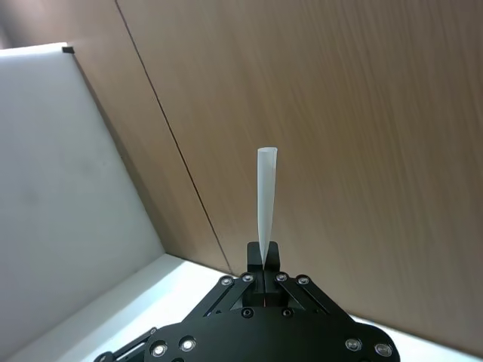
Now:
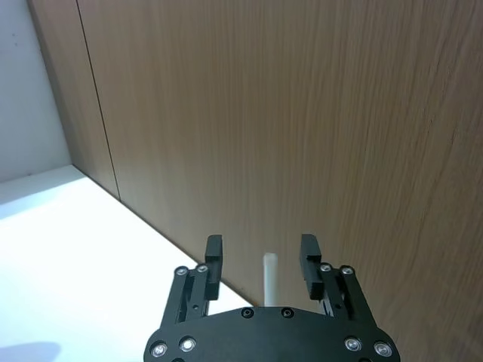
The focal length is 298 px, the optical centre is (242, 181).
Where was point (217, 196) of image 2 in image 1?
[373, 231]
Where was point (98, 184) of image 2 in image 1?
[201, 264]
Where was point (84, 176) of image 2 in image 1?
[183, 260]
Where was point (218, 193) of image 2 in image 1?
[374, 228]
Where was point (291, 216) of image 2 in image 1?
out of view
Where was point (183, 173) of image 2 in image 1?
[316, 221]
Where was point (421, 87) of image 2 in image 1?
out of view
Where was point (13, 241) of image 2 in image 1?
hidden
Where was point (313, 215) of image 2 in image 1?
out of view
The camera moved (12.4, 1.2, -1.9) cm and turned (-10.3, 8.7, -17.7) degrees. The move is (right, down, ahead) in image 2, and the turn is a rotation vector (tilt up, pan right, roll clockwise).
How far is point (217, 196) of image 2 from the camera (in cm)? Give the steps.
Same point in image 1: (373, 231)
Lens distortion: small
Without the rotation = (373, 231) rotated by (10.3, -8.7, 17.7) degrees = (309, 205)
Disparity in x = 309 − 217 = 92 px
Pixels from centre = 309 − 242 = 67 px
Depth = (focal length × move right − pixels from centre × move ahead) / disparity = (298 × 12.4 − 67 × (-1.9)) / 92 = (3695.2 − (-127.3)) / 92 = 3822.5 / 92 = 41.5 cm
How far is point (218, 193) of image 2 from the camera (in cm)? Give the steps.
Same point in image 1: (374, 228)
Lens distortion: small
Without the rotation = (374, 228) rotated by (10.3, -8.7, 17.7) degrees = (310, 202)
Disparity in x = 310 − 218 = 92 px
Pixels from centre = 310 − 242 = 68 px
Depth = (focal length × move right − pixels from centre × move ahead) / disparity = (298 × 12.4 − 68 × (-1.9)) / 92 = (3695.2 − (-129.2)) / 92 = 3824.4 / 92 = 41.6 cm
